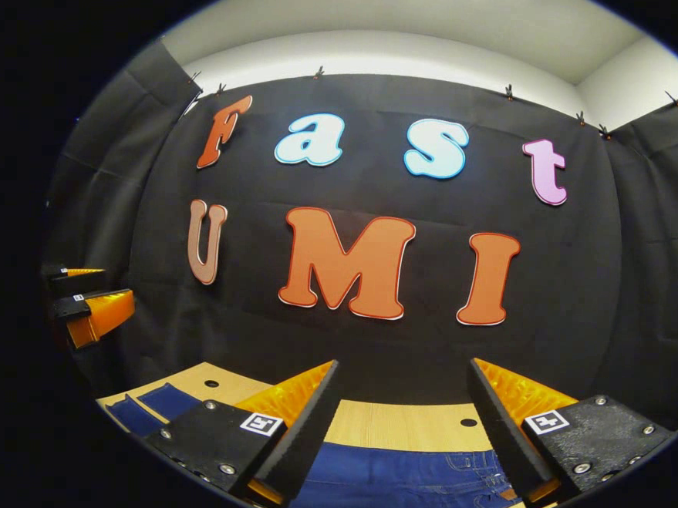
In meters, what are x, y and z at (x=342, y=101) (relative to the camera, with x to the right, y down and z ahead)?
(-0.028, -0.591, 0.702)

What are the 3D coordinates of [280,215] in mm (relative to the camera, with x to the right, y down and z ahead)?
(-179, -127, 715)

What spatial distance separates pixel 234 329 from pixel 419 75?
4.101 feet

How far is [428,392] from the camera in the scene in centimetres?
65.5

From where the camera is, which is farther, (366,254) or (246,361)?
(246,361)

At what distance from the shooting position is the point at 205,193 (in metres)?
0.78

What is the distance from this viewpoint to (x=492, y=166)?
591 mm

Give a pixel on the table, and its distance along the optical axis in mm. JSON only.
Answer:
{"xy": [406, 425], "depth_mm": 543}

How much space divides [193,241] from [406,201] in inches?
29.34

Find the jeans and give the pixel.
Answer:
(399, 475)

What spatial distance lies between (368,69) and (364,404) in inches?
55.64

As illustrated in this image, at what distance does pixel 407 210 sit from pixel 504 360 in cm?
62.6

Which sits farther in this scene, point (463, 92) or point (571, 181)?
point (463, 92)

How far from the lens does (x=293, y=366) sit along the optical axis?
2.403 feet

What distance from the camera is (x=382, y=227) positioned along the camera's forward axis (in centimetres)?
64.6

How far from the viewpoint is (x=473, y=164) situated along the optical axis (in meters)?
0.60

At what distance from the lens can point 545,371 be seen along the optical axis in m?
0.54

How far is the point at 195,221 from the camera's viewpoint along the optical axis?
0.79 metres
